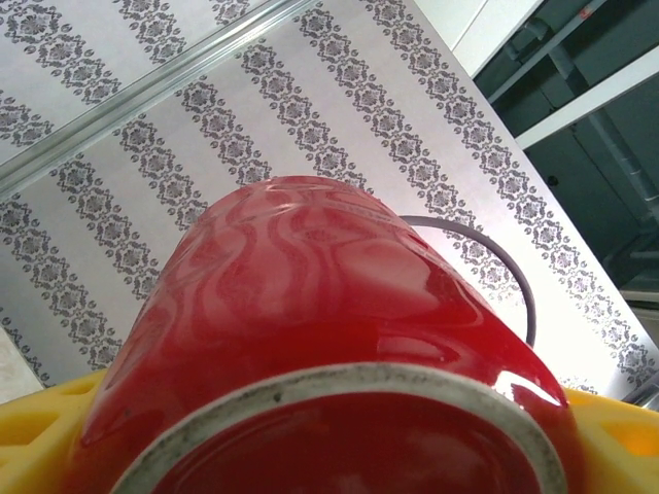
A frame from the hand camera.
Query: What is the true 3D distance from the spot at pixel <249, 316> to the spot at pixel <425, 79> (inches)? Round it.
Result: About 33in
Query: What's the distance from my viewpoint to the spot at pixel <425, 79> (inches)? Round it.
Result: About 31in
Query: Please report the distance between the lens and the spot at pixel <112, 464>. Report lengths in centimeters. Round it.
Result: About 6cm
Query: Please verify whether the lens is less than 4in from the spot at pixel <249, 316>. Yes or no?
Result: Yes
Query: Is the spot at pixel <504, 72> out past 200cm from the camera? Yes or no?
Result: Yes
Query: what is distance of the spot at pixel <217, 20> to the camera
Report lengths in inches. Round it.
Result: About 28in
